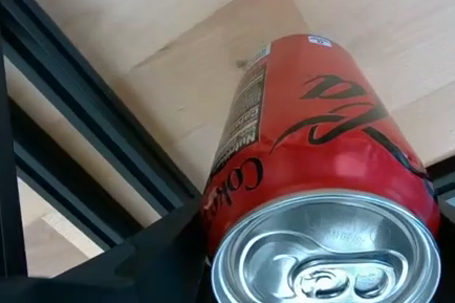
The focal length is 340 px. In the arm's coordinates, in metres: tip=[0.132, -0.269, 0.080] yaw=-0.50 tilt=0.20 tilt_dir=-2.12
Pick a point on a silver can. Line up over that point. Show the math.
Silver can: at (326, 264)
Where the gripper would land: (299, 210)
Error right in the picture ≈ 0.004 m
Error up in the picture ≈ 0.012 m (measured parallel to the ground, though from here the point appears below the landing spot)
Picture right, in the arm's axes = (cos(yaw), sin(yaw)) = (cos(-0.50), sin(-0.50)) = (0.878, -0.479)
Picture up, in the arm's axes = (-sin(yaw), cos(yaw)) = (0.479, 0.878)
Move = error right * picture right + error up * picture up = 0.004 * (0.878, -0.479) + 0.012 * (0.479, 0.878) = (0.009, 0.009) m
New position = tip + move = (0.132, -0.269) + (0.009, 0.009) = (0.141, -0.260) m
Length of the move = sqrt(0.009^2 + 0.009^2) = 0.013 m
Already lined up (within 0.02 m)? 0.013 < 0.02, so yes
